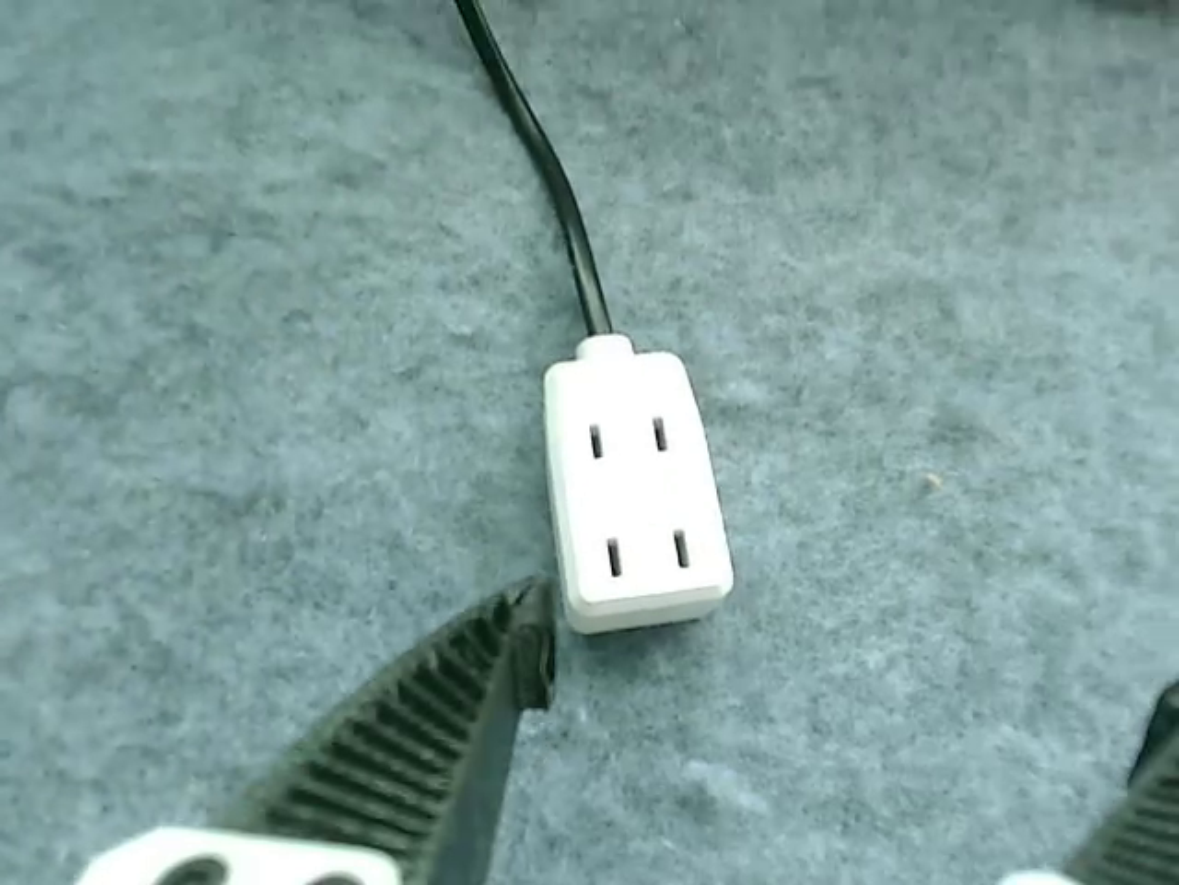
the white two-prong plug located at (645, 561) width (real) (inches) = 1.2
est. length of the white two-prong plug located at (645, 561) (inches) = 2.3
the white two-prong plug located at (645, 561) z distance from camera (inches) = 5.7
